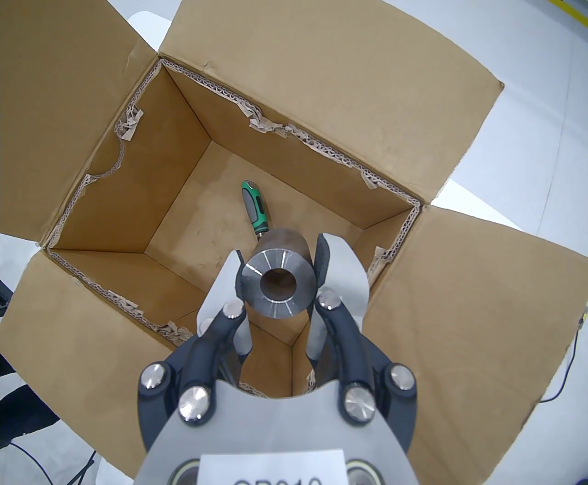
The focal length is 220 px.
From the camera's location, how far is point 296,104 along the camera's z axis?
0.655 ft

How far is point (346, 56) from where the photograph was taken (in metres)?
0.184

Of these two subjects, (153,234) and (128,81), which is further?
(153,234)

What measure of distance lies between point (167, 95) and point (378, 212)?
0.903 ft

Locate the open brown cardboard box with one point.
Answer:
(330, 105)

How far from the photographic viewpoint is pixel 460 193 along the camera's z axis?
1.174 feet

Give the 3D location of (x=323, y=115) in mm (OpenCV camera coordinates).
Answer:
(35, -115, 197)

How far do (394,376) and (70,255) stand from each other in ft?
1.006

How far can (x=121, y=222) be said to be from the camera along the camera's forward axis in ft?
0.925

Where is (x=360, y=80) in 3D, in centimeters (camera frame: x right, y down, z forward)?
(6.7, -14.3, 18.6)

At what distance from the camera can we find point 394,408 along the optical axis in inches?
2.42

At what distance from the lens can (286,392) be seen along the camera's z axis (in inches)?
9.47

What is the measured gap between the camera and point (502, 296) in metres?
0.151

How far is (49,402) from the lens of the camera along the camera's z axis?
18.4 centimetres

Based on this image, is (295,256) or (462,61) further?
(462,61)

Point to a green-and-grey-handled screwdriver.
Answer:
[255,208]

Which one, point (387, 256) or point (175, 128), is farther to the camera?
point (175, 128)

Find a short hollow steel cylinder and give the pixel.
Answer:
[279, 280]

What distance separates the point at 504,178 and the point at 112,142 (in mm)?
616

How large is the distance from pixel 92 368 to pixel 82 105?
0.774 feet
